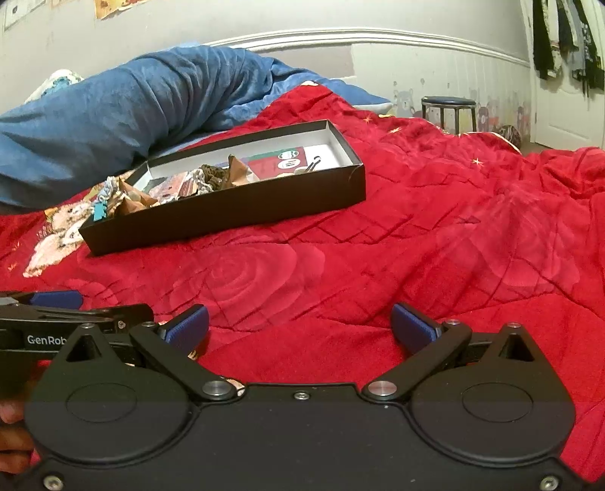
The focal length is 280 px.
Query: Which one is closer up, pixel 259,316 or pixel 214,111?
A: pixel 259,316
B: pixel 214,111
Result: A
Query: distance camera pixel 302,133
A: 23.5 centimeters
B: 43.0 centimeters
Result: B
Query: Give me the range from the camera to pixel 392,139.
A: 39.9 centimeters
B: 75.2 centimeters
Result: A
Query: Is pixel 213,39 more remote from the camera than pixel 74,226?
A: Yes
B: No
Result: A
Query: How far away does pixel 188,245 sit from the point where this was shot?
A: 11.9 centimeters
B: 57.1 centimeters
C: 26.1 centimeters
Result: C
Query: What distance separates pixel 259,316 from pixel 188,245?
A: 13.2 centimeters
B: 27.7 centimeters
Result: A
